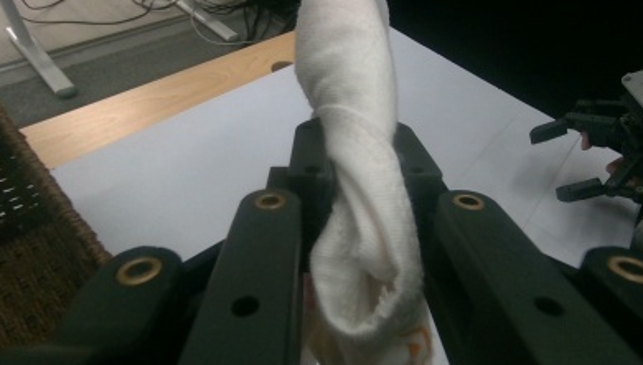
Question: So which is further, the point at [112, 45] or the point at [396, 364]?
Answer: The point at [112, 45]

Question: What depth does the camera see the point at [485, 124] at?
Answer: Around 538 mm

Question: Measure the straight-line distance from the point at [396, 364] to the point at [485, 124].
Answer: Around 526 mm

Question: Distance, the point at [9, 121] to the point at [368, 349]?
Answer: Around 281 mm

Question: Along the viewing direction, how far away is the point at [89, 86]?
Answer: Around 1460 mm

